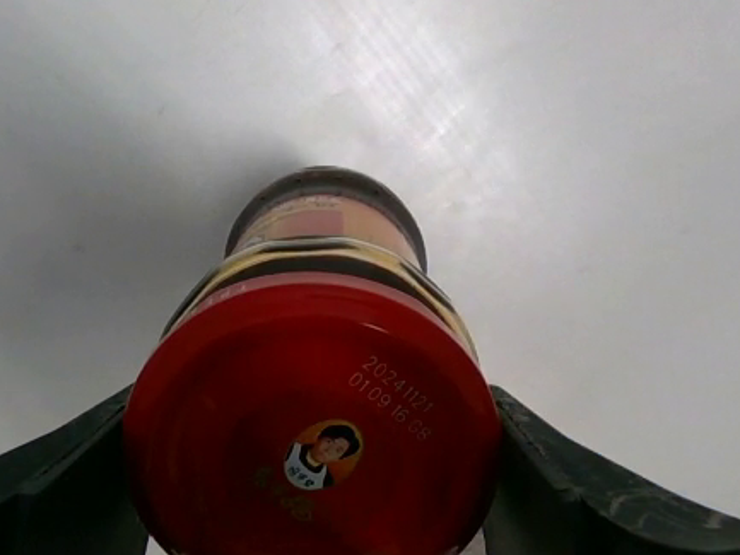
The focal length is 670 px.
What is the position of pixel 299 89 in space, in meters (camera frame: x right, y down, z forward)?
(-0.028, -0.075, 0.272)

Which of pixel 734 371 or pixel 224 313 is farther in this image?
pixel 734 371

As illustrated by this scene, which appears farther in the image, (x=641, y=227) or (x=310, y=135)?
(x=641, y=227)

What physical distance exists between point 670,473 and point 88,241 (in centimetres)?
30.9

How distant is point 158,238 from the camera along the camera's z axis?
0.903 feet

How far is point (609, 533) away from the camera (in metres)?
0.07

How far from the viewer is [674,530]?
68 mm

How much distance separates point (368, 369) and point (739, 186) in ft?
0.91

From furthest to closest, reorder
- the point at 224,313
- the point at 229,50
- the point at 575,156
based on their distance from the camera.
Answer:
the point at 575,156 → the point at 229,50 → the point at 224,313

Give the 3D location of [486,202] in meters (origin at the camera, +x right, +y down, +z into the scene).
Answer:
(0.050, -0.032, 0.298)

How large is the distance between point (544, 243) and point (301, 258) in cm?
21.1

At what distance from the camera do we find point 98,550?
0.10 m

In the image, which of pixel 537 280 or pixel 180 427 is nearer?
pixel 180 427

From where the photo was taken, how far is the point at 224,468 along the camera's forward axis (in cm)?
10.9

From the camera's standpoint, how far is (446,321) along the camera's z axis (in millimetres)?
116

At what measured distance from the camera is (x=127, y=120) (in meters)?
0.26

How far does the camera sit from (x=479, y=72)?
0.28 m

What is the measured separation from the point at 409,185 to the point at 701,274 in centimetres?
15.1

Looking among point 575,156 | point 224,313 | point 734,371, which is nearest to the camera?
point 224,313

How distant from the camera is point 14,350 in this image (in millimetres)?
274

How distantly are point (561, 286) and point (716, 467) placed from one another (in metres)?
0.14

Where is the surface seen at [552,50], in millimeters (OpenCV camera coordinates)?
(76, -94, 287)

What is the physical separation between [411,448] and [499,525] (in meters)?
0.02
